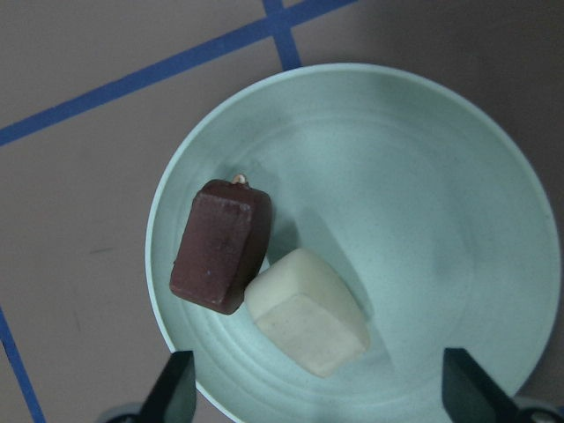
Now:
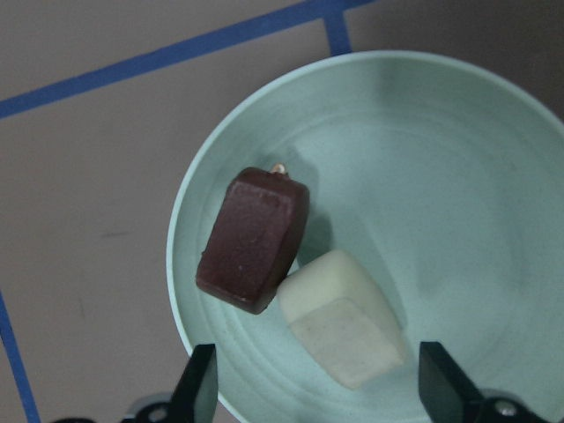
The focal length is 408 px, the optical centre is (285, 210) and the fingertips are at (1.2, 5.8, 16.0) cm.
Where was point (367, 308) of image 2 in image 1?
[324, 301]
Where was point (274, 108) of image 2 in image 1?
[232, 123]
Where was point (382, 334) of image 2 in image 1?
[341, 324]
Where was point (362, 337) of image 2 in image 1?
[323, 328]
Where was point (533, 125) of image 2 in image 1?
[466, 122]
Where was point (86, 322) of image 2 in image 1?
[82, 334]
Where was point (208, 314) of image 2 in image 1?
[190, 318]
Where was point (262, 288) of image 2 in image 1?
[229, 290]
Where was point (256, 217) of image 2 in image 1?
[220, 225]
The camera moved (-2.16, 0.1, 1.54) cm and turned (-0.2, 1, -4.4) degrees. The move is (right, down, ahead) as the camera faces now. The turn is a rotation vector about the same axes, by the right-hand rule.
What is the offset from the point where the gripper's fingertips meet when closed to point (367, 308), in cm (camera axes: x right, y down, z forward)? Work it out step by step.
Match in image 1: (324, 301)
Lens distortion: small
Without the rotation = (324, 301) rotated by (0.2, -1, 4.4) degrees = (310, 302)
Disparity in x = 310 − 367 = -57 px
Pixels from centre = 310 − 285 = 25 px
Depth = (focal length × move right − pixels from centre × move ahead) / disparity = (408 × (-2.16) − 25 × 1.54) / (-57) = (-881.28 − 38.5) / (-57) = -919.78 / (-57) = 16.1 cm
Right of the camera = (x − centre x) × depth / focal length = (367 − 285) × 16.1 / 408 = 3.2 cm
Down from the camera = (y − centre y) × depth / focal length = (308 − 210) × 16.1 / 408 = 3.9 cm
Offset = (right, down, depth) − fingertips = (3.2, 3.9, 16.1) − (1.2, 5.8, 16.0) = (2.0, -1.9, 0.1) cm
Between the fingers? no
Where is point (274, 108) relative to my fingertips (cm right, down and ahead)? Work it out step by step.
Match in image 1: (232, 123)
Lens distortion: small
Without the rotation = (232, 123) rotated by (0.2, -1, 4.4) degrees = (232, 117)
Disparity in x = 232 − 274 = -42 px
Pixels from centre = 232 − 285 = -53 px
Depth = (focal length × move right − pixels from centre × move ahead) / disparity = (408 × (-2.16) − (-53) × 1.54) / (-42) = (-881.28 − (-81.62)) / (-42) = -799.66 / (-42) = 19.0 cm
Right of the camera = (x − centre x) × depth / focal length = (274 − 285) × 19.0 / 408 = -0.5 cm
Down from the camera = (y − centre y) × depth / focal length = (108 − 210) × 19.0 / 408 = -4.8 cm
Offset = (right, down, depth) − fingertips = (-0.5, -4.8, 19.0) − (1.2, 5.8, 16.0) = (-1.7, -10.6, 3.0) cm
Between the fingers? no
